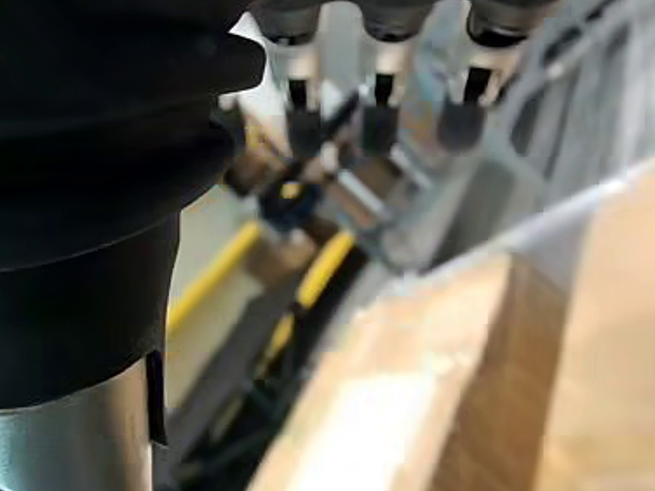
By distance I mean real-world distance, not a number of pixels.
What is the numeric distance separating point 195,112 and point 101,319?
0.135 ft

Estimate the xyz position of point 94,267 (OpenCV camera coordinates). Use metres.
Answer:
(-0.038, 0.004, 0.085)

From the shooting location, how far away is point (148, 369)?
0.110 metres

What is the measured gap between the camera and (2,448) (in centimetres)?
10.2

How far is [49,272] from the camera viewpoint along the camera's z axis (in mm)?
80

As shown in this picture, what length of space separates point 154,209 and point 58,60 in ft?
0.095

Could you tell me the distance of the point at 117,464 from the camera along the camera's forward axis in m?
0.122

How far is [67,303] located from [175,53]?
0.048 metres

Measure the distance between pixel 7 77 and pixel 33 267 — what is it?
0.036 metres

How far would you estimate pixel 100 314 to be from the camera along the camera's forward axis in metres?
0.091

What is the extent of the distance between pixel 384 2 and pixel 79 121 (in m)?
0.054

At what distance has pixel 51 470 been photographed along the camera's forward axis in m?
0.110

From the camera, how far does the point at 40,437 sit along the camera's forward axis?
4.05 inches

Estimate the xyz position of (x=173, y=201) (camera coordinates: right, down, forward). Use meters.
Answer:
(-0.023, -0.007, 0.079)

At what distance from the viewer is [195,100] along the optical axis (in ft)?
0.241

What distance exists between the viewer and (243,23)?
0.092 meters

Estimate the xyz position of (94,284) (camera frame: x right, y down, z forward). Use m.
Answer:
(-0.038, 0.007, 0.087)
